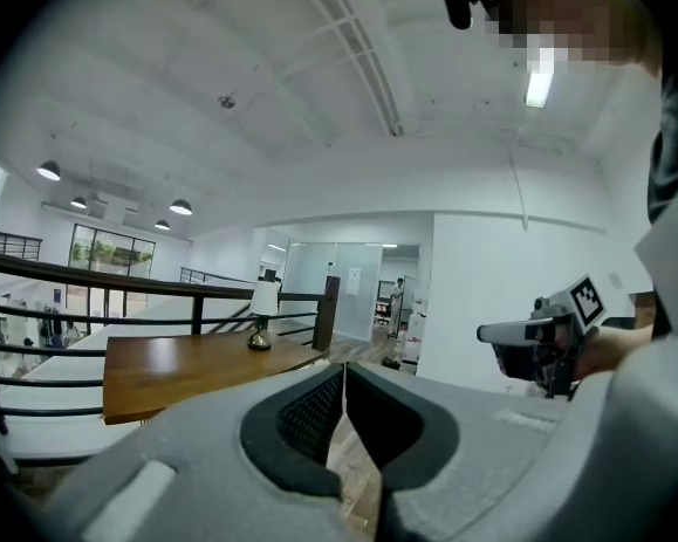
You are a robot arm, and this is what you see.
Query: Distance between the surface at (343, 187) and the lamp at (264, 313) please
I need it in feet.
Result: 7.3
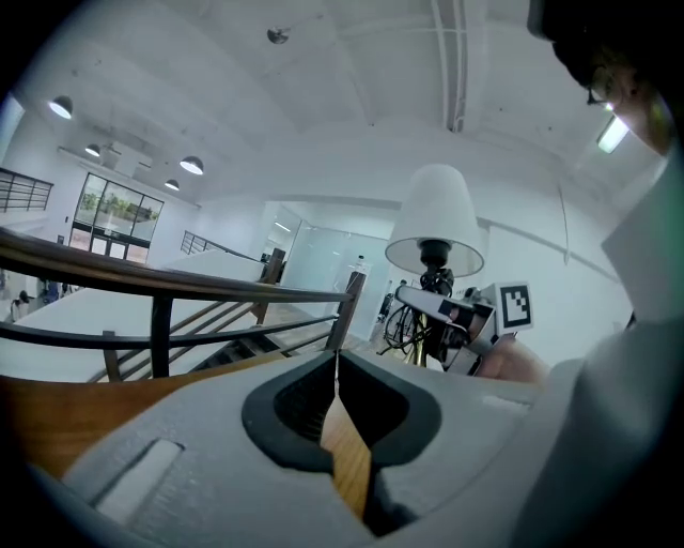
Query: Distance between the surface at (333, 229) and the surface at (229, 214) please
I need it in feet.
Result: 9.7
